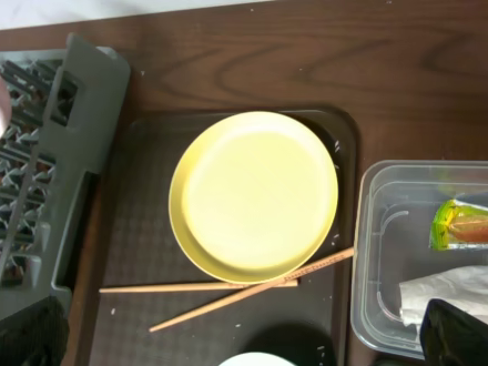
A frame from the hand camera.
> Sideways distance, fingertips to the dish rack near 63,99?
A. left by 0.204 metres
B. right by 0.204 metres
A
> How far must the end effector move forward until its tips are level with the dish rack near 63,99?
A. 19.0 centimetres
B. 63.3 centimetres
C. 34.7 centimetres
C
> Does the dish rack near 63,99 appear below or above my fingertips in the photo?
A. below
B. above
B
